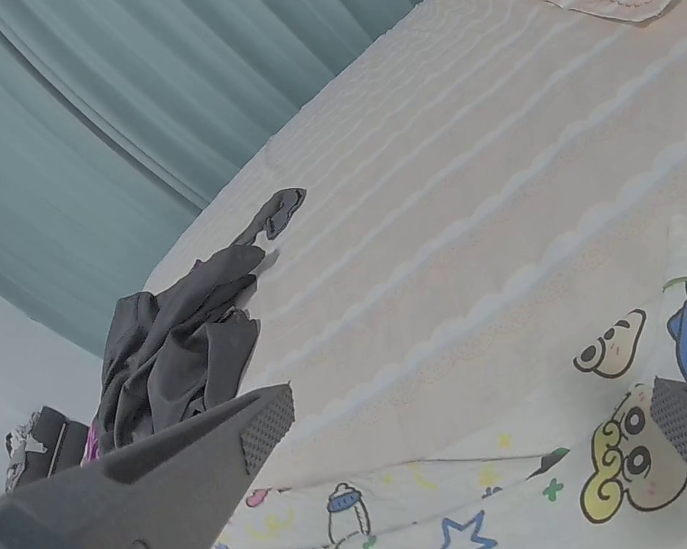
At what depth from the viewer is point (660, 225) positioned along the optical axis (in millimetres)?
149

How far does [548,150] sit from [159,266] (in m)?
1.640

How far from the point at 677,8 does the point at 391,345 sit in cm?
37.0

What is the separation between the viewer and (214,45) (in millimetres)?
1292

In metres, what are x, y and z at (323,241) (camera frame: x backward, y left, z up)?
(-0.458, 0.024, 0.038)

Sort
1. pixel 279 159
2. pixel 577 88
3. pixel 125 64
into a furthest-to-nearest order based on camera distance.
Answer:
pixel 125 64 → pixel 279 159 → pixel 577 88

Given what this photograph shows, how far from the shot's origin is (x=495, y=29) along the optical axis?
406 mm

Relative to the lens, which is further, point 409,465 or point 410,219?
point 410,219

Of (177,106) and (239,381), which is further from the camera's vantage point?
(177,106)

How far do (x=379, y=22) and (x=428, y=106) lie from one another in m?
1.062

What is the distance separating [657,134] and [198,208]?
1824 millimetres

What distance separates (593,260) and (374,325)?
173 millimetres

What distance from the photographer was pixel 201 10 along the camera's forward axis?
1.205 metres

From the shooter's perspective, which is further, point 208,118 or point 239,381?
point 208,118

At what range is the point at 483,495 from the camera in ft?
0.519

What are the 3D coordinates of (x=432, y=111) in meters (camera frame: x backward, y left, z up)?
(-0.422, -0.100, 0.195)

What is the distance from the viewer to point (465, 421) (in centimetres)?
20.0

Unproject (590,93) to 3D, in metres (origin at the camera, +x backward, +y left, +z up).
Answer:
(-0.228, -0.185, 0.137)

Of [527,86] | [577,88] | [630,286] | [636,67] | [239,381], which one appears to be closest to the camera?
[630,286]

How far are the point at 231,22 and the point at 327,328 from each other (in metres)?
1.355

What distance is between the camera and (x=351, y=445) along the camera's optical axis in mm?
260

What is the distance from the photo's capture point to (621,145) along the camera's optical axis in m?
0.187

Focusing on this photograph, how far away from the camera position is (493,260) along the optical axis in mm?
236
